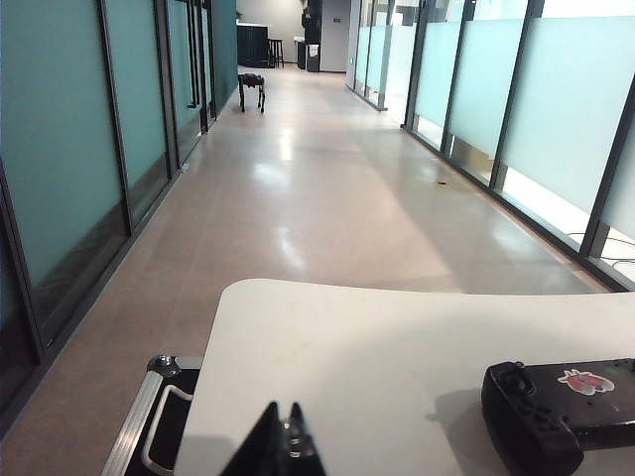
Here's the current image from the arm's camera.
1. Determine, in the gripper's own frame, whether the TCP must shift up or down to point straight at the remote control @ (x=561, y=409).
Shift down.
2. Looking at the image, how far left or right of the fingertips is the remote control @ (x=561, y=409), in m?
Best guess: 0.206 meters to the right.
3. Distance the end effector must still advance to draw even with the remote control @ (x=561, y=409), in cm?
20.3 centimeters more.
